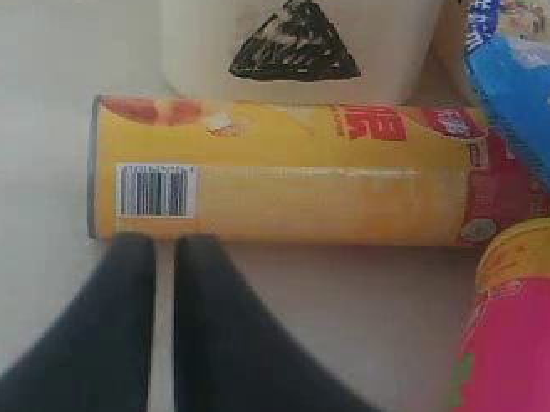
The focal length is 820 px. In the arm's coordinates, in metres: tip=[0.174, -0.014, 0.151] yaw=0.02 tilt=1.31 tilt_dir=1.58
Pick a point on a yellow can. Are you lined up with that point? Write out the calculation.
Yellow can: at (299, 178)
Going straight down, the gripper lands: below the image
Error right in the image ≈ 0.054 m
Error up in the image ≈ 0.178 m
Image right, in the arm's axes = (cos(yaw), sin(yaw)) = (cos(0.02), sin(0.02)) = (1.000, 0.020)
Image up, in the arm's axes = (-sin(yaw), cos(yaw)) = (-0.020, 1.000)
Move = error right * image right + error up * image up = 0.054 * (1.000, 0.020) + 0.178 * (-0.020, 1.000) = (0.050, 0.179) m
Goal = tip + move = (0.174, -0.014) + (0.050, 0.179) = (0.224, 0.165) m
Length of the move = sqrt(0.050^2 + 0.179^2) = 0.186 m
Lined up (within 0.02 m)? 0.186 >= 0.02, so no
